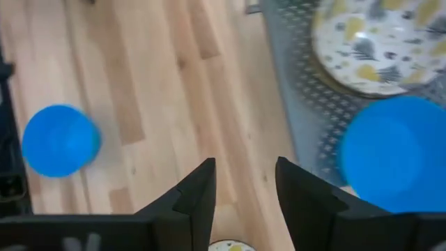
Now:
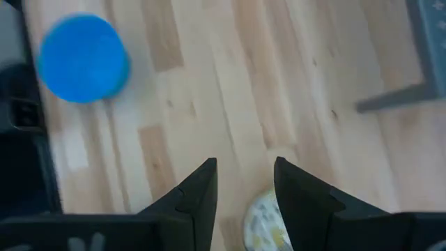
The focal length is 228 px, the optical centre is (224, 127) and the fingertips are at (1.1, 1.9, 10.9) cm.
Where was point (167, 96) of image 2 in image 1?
[132, 165]
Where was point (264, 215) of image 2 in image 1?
out of view
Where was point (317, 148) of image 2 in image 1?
[254, 211]
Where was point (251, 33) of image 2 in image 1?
[199, 112]
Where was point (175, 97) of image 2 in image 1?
[138, 166]
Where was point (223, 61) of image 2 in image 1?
[177, 135]
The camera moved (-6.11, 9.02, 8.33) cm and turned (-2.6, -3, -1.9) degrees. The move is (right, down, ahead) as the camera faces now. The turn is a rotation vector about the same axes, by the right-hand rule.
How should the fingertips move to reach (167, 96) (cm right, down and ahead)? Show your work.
In image 1: (132, 165)
Lens distortion: small
Corrected for the turn = (132, 165) rotated by (2.6, 3, 1.9) degrees = (145, 151)
Disparity in y = 151 − 96 = 55 px
Pixels from centre = 151 − 127 = 24 px
Depth = (focal length × move down − pixels from centre × move ahead) ÷ disparity = (228 × 9.02 − 24 × 8.33) ÷ 55 = (2056.56 − 199.92) ÷ 55 = 1856.64 ÷ 55 = 33.8 cm
Right of the camera = (x − centre x) × depth ÷ focal length = (167 − 224) × 33.8 ÷ 228 = -8.4 cm
Down from the camera = (y − centre y) × depth ÷ focal length = (96 − 127) × 33.8 ÷ 228 = -4.6 cm
Offset = (right, down, depth) − fingertips = (-8.4, -4.6, 33.8) − (1.1, 1.9, 10.9) = (-9.5, -6.5, 22.9) cm
If I closed now, would that point be between the fingertips? no
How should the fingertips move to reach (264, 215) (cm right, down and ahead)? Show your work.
In image 1: out of view, so can't triangulate
Depth ≈ 31.5 cm
Right of the camera ≈ 5.6 cm
Down from the camera ≈ 12.3 cm
Offset = (right, down, depth) − fingertips = (5.6, 12.3, 31.5) − (1.1, 1.9, 10.9) = (4.5, 10.4, 20.6) cm
If I closed now, would that point be between the fingertips? no
